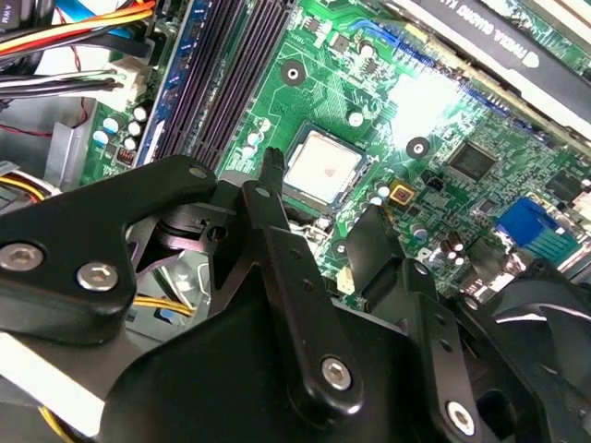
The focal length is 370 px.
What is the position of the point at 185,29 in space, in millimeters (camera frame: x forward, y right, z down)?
(141, -43, -74)

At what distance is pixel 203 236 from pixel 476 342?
87 millimetres

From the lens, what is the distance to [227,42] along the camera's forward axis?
169mm

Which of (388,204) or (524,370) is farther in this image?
(388,204)

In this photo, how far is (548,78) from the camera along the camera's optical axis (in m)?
0.107

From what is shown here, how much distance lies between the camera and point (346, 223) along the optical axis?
0.722 ft

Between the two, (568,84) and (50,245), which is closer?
(50,245)

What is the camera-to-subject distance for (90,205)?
3.00 inches

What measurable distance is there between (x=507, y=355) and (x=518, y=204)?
0.131m

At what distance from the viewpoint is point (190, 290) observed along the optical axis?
0.255m

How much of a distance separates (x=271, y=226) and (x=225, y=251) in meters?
0.020

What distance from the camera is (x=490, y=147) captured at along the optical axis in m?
0.191

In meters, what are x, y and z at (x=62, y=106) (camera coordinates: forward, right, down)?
(0.204, -0.131, -0.064)

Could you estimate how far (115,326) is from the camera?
63 mm

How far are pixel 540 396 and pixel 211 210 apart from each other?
98mm

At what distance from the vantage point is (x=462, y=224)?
21.6cm

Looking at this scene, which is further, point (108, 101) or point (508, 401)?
point (108, 101)
